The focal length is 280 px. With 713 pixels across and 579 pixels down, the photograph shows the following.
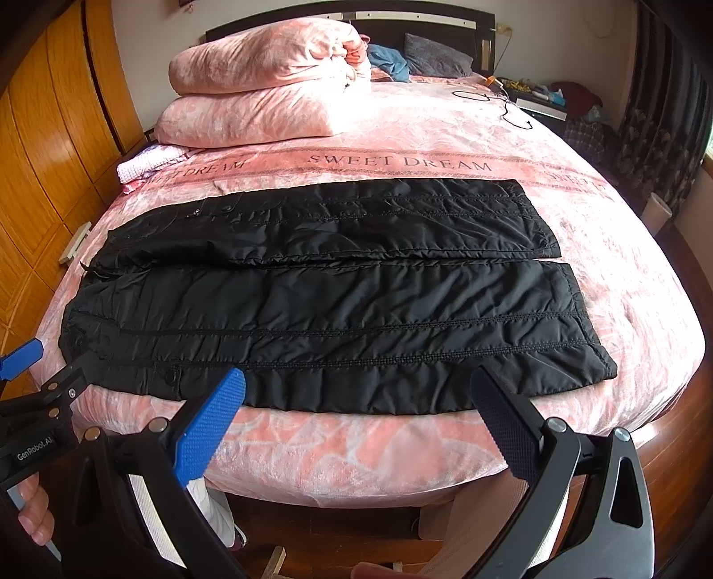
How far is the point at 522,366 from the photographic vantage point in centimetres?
24.7

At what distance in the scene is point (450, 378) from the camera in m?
0.256

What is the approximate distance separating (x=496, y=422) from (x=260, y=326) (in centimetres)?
28.0

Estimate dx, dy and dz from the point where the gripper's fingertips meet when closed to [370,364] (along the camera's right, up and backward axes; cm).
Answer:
(1.1, -3.8, -14.6)

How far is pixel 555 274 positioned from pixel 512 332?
0.449ft

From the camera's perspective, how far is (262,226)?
0.399m

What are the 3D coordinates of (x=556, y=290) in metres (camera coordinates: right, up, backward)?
(0.272, 0.003, -0.304)

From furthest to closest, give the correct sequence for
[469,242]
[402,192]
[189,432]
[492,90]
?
1. [492,90]
2. [402,192]
3. [469,242]
4. [189,432]

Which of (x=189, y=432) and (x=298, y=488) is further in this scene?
(x=298, y=488)

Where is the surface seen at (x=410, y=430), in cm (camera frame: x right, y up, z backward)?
(5.0, -13.3, -23.5)

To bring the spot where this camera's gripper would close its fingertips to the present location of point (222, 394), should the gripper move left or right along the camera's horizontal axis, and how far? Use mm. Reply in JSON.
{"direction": "left", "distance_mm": 53}

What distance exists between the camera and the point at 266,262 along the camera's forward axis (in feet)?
1.133

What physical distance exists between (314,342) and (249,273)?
13.9 cm

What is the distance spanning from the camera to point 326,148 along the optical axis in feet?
1.944

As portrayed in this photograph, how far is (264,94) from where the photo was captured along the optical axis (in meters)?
0.563

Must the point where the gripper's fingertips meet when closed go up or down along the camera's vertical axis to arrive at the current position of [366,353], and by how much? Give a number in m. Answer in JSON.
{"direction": "down", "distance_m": 0.027}

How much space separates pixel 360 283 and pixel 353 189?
0.203m

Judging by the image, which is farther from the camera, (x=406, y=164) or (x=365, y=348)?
(x=406, y=164)

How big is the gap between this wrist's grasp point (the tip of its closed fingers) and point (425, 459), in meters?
0.161

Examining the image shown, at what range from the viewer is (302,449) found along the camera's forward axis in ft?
0.751

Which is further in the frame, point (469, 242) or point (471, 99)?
point (471, 99)

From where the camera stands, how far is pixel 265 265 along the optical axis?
0.349 metres

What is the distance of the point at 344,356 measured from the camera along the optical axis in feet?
0.929

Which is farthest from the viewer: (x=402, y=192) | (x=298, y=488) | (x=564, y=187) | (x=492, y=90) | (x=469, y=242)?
(x=492, y=90)

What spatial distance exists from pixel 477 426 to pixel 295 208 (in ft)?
1.302

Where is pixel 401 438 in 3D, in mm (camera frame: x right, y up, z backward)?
(41, -139, -231)

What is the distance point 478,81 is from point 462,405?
1.694 m
